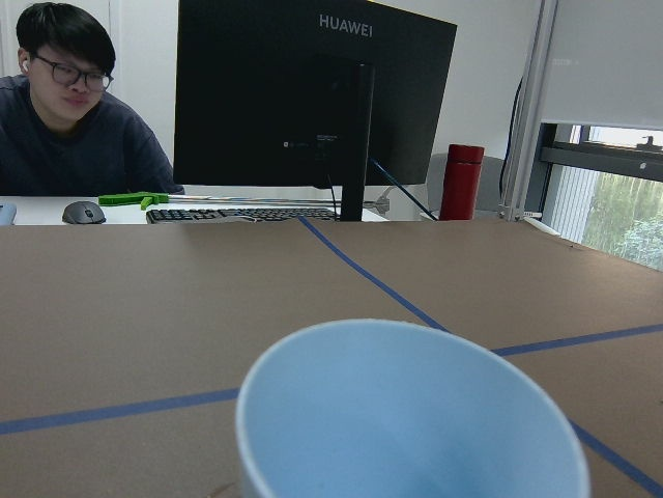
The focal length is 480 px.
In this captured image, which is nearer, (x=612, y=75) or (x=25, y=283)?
(x=25, y=283)

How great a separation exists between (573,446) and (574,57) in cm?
77.5

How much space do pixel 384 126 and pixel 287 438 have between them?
79.2 centimetres

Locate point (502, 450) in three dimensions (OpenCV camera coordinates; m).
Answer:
(0.057, 0.068, 0.159)

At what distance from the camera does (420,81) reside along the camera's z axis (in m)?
0.903

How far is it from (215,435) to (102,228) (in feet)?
1.360

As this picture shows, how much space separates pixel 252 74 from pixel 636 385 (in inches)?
24.69

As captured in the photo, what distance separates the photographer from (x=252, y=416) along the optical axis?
0.147m

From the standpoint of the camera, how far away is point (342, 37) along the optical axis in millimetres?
779

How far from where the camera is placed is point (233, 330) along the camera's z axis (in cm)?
35.2

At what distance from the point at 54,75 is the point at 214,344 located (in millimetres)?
878

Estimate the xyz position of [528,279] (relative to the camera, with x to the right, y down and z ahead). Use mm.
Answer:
(217, 36, 527)

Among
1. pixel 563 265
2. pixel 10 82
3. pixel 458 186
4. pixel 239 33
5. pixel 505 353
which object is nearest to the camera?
pixel 505 353

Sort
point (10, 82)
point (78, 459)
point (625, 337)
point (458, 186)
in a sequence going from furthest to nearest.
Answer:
point (10, 82), point (458, 186), point (625, 337), point (78, 459)

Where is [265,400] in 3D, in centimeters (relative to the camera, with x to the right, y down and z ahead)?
(-2.1, 5.0, 15.5)

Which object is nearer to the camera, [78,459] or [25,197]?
[78,459]

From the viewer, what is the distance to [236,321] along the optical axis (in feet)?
1.205

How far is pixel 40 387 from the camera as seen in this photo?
0.267 meters

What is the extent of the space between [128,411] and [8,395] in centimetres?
6.7

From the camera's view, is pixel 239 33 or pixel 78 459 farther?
pixel 239 33

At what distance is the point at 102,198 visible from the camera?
1105mm

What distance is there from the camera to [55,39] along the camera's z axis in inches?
35.74

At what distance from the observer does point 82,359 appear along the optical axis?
29.8 centimetres
